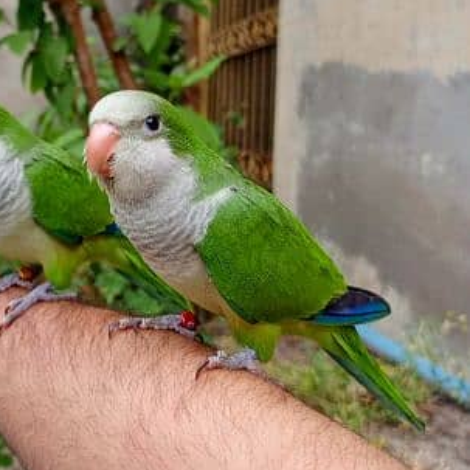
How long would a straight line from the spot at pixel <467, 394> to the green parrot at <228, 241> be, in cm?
22.8 centimeters
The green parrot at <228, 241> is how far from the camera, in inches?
21.7 inches
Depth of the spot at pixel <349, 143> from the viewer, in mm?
821 millimeters
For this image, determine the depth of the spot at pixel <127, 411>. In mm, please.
571 millimeters
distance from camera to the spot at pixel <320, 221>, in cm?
80.4 centimeters
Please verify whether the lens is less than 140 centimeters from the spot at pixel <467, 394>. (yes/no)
yes
